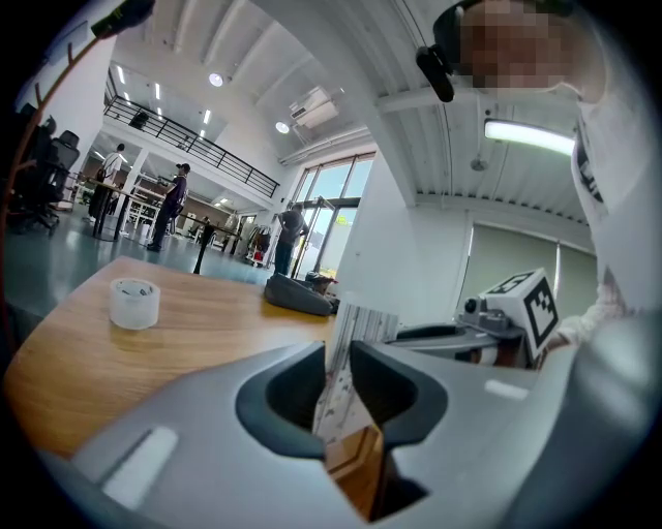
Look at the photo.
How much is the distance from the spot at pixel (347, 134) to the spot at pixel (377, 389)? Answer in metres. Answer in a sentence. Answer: The estimated distance from the spot at pixel (377, 389) to the spot at pixel (347, 134) is 5.18 meters.
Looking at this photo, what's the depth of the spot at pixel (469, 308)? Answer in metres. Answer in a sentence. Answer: Along the camera's viewing axis, the spot at pixel (469, 308) is 0.16 meters out.
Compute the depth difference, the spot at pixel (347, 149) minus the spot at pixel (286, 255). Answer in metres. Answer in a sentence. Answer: The additional distance from the camera to the spot at pixel (347, 149), beyond the spot at pixel (286, 255), is 1.53 meters.
